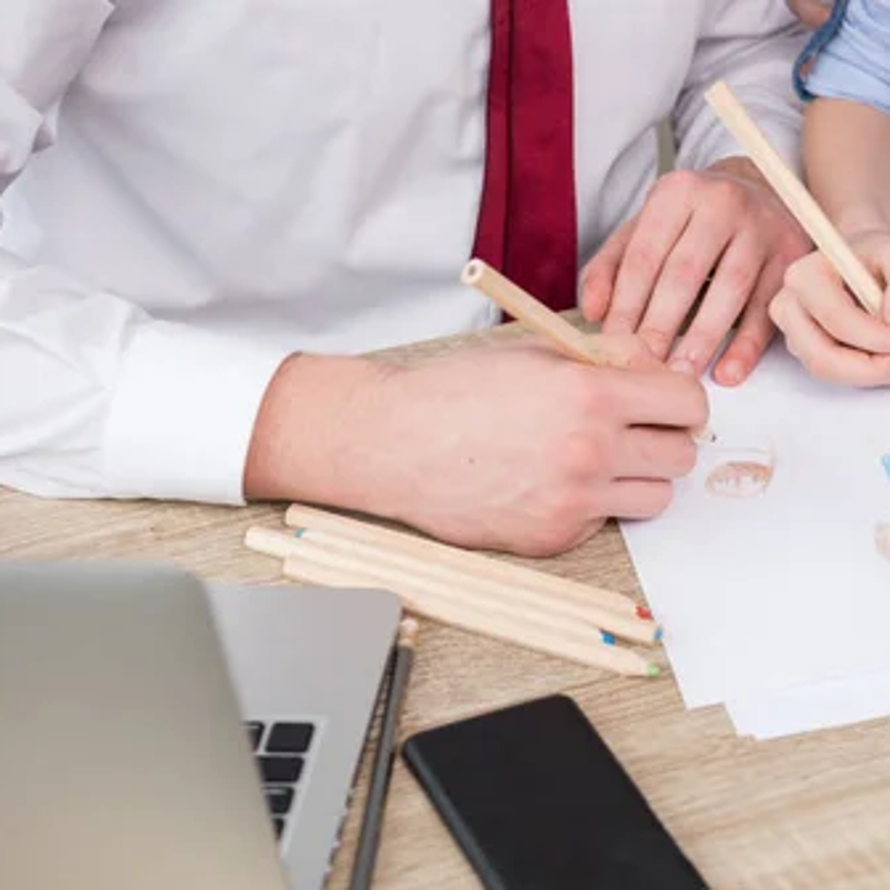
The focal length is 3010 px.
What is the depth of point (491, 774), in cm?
116.4
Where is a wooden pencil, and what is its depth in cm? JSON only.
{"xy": [483, 621], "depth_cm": 124.7}
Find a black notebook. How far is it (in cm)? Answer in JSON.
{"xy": [554, 827], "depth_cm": 113.7}
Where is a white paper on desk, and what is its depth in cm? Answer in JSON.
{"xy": [838, 517], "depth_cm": 131.5}
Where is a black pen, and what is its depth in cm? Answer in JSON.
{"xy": [382, 772], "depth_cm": 116.7}
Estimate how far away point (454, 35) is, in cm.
155.9
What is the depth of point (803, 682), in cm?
121.9
